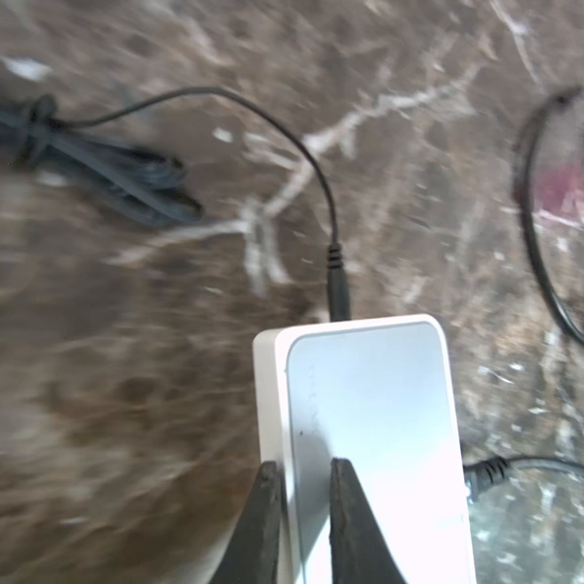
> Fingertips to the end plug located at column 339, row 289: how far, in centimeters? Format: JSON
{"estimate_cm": 6.4}
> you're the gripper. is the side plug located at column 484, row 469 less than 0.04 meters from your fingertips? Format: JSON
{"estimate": false}
